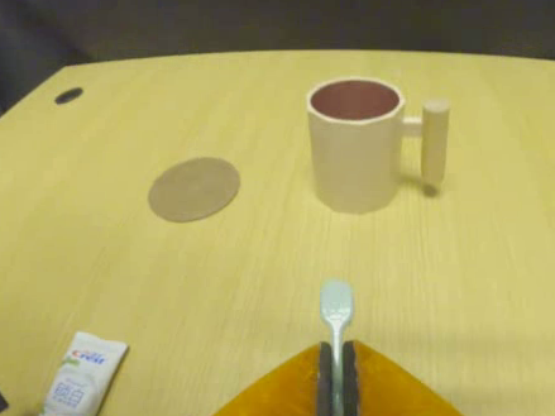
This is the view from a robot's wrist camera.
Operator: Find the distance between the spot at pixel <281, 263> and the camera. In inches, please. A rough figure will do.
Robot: 12 in
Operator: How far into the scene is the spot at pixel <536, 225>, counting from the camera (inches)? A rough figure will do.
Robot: 11 in
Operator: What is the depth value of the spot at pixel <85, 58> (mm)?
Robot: 715 mm
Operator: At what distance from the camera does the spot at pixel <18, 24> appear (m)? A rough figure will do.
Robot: 0.67 m
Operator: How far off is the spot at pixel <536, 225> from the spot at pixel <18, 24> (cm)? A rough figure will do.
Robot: 100 cm
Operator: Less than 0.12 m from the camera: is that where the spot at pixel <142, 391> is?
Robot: No
